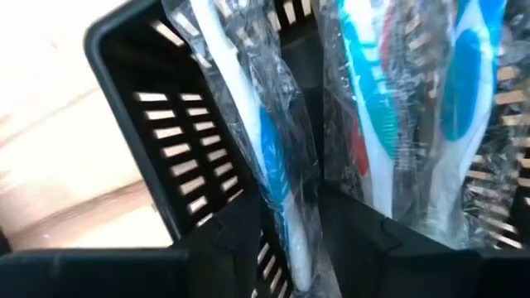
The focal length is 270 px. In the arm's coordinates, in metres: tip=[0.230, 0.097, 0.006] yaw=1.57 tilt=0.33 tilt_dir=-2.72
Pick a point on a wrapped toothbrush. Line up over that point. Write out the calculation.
Wrapped toothbrush: pixel (277, 173)
Going straight down, the gripper lands at: (292, 198)
Offset right in the picture ≈ -0.003 m
Offset up in the picture ≈ 0.014 m
Picture right, in the arm's axes = (cos(yaw), sin(yaw)) = (cos(1.57), sin(1.57)) = (0.001, 1.000)
Picture up, in the arm's axes = (-sin(yaw), cos(yaw)) = (-1.000, 0.001)
Move = offset right × picture right + offset up × picture up = -0.003 × (0.001, 1.000) + 0.014 × (-1.000, 0.001) = (-0.014, -0.003) m
Goal = tip + move = (0.230, 0.097) + (-0.014, -0.003) = (0.216, 0.094) m
Distance to move = √((-0.014)² + (-0.003)²) = 0.014 m
Lined up already (within 0.02 m)? 0.014 < 0.02, so yes
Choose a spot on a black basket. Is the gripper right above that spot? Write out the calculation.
Black basket: pixel (157, 124)
Going straight down, the gripper lands at: (292, 198)
Offset right in the picture ≈ -0.046 m
Offset up in the picture ≈ 0.030 m
Picture right, in the arm's axes = (cos(yaw), sin(yaw)) = (cos(1.57), sin(1.57)) = (0.001, 1.000)
Picture up, in the arm's axes = (-sin(yaw), cos(yaw)) = (-1.000, 0.001)
Move = offset right × picture right + offset up × picture up = -0.046 × (0.001, 1.000) + 0.030 × (-1.000, 0.001) = (-0.030, -0.046) m
Goal = tip + move = (0.230, 0.097) + (-0.030, -0.046) = (0.200, 0.051) m
Distance to move = √((-0.030)² + (-0.046)²) = 0.055 m
Lined up (within 0.02 m)? 0.055 ≥ 0.02, so no
